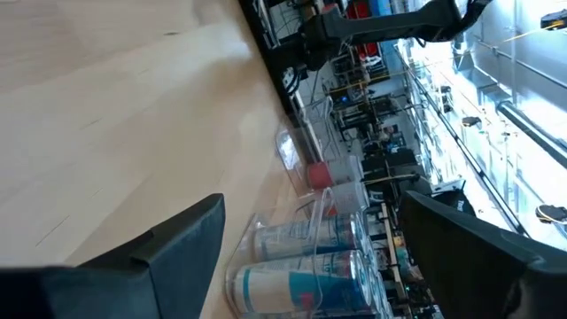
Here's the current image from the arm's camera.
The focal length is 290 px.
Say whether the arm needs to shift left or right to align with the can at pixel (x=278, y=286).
Left.
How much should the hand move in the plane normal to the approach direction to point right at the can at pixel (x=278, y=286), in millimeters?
Left by 14 mm, down by 163 mm.
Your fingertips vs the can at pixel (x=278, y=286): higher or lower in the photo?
Higher.
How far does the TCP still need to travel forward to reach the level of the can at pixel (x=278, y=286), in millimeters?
About 125 mm.
